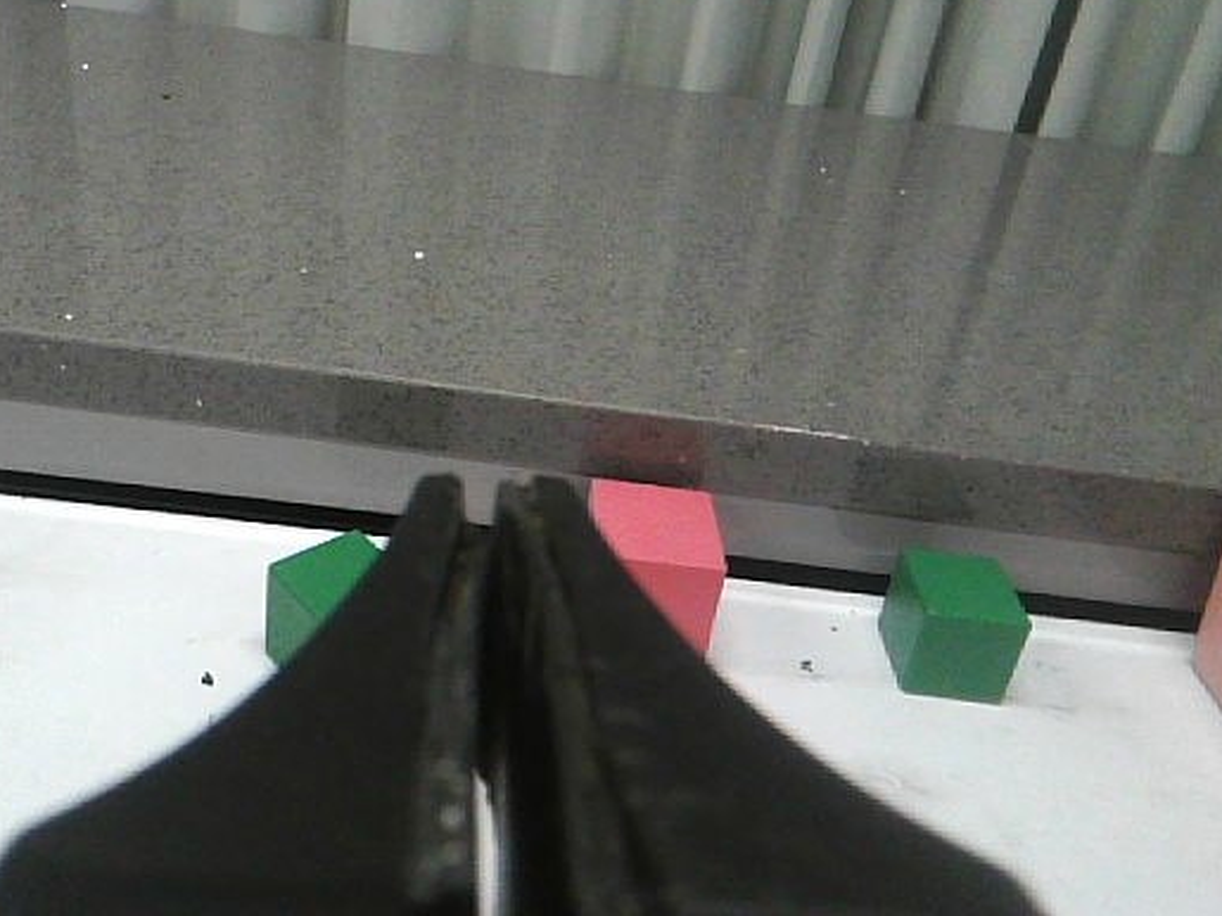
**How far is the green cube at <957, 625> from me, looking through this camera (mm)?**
~535 millimetres

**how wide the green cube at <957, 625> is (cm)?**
~7 centimetres

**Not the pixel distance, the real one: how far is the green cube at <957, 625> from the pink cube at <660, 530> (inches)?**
~6 inches

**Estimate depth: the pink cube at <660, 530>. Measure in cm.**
~54 centimetres

